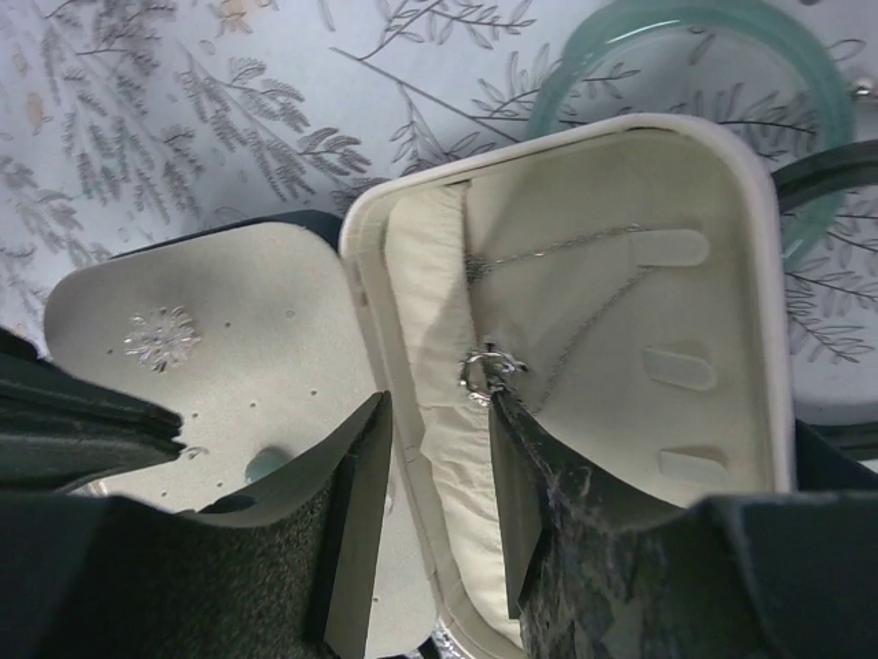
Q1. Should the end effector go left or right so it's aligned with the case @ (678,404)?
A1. Going by the photo, right.

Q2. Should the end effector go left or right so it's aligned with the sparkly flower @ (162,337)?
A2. Going by the photo, left.

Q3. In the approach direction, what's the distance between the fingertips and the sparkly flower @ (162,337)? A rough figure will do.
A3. 2 centimeters ahead.

